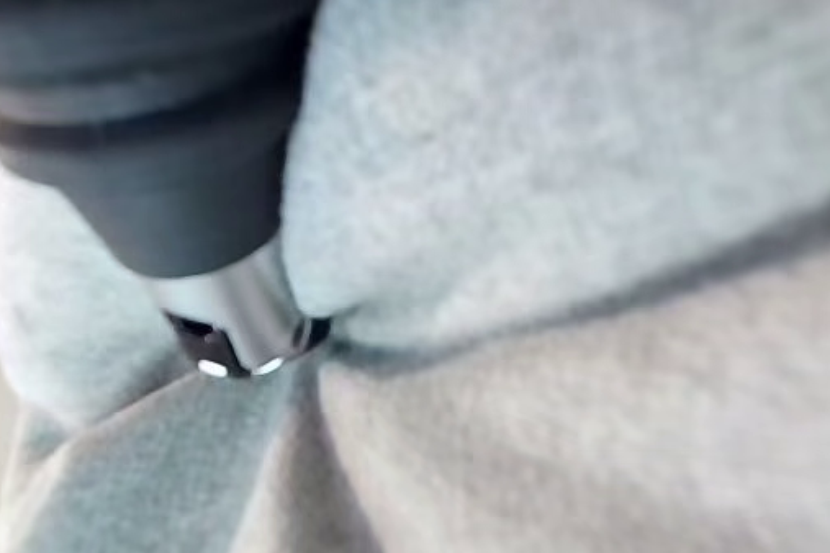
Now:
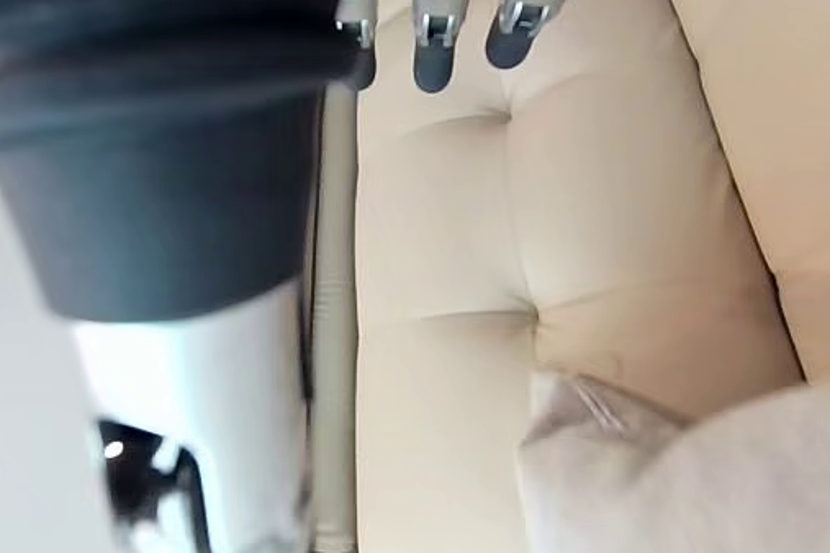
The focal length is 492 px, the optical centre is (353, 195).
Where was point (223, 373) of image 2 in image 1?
moved
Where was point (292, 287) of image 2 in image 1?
on the gripper
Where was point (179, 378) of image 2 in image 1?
moved
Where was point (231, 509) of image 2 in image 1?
moved
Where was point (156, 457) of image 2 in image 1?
moved
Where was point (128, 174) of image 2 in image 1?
moved
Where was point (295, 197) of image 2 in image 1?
on the gripper
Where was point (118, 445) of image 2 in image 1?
on the gripper
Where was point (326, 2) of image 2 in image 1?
on the gripper
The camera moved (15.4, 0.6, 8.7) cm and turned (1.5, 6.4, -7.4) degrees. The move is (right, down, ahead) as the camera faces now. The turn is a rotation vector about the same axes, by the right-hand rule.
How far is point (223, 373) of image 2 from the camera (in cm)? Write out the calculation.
In image 1: it moved, so can't triangulate
Depth by eye ≈ 7.2 cm
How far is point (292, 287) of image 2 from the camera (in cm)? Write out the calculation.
In image 1: it moves with the camera, so can't triangulate
Depth by eye ≈ 7.7 cm
